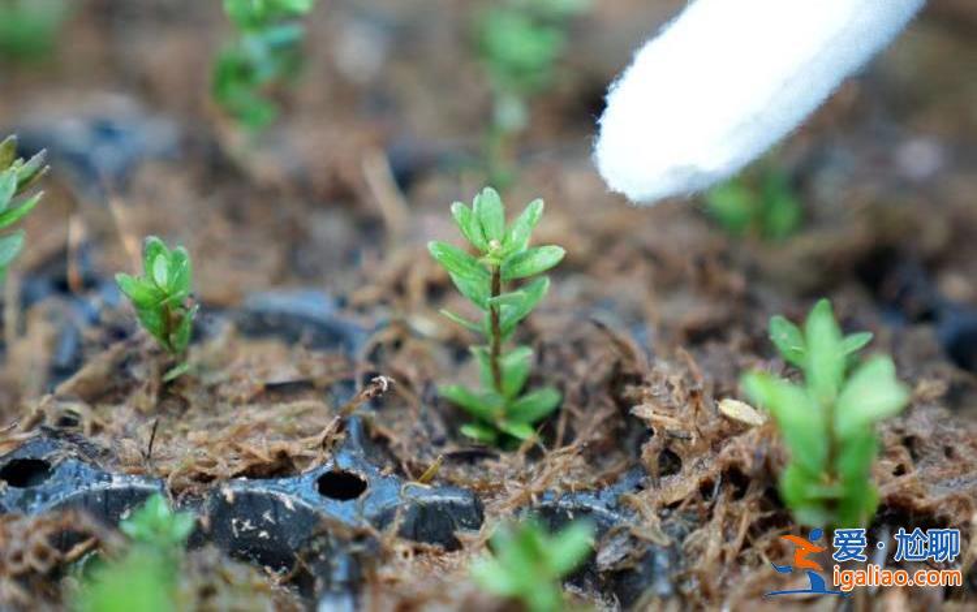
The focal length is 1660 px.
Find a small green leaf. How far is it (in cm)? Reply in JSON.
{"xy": [792, 418], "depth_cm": 15.0}
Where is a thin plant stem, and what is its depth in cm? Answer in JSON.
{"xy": [495, 331], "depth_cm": 17.9}
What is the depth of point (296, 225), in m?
0.234
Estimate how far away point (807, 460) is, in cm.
15.3
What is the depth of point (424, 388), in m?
0.198
